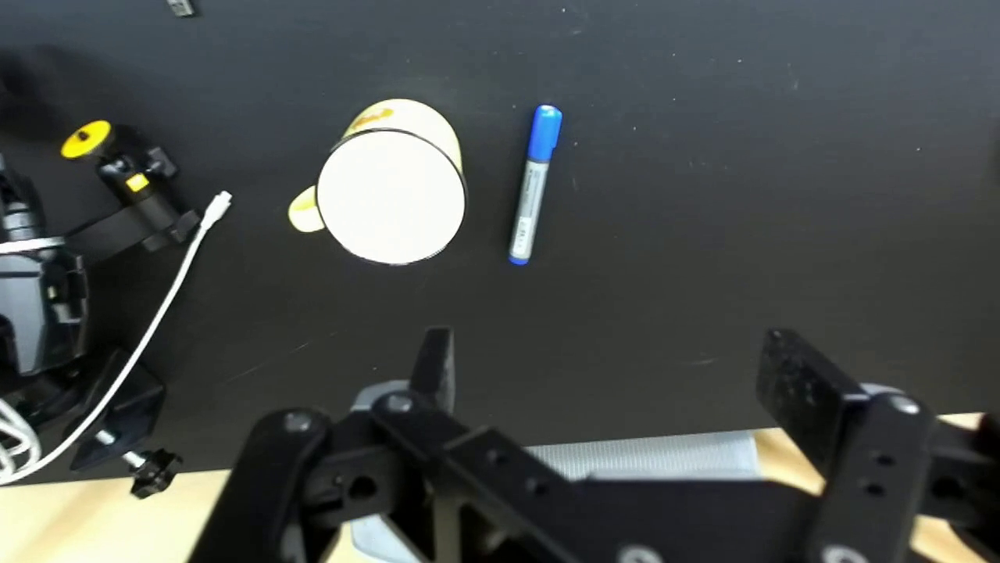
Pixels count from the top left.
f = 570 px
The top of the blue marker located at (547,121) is 0.020 m above the tabletop.
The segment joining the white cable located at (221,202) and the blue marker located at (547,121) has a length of 0.258 m.
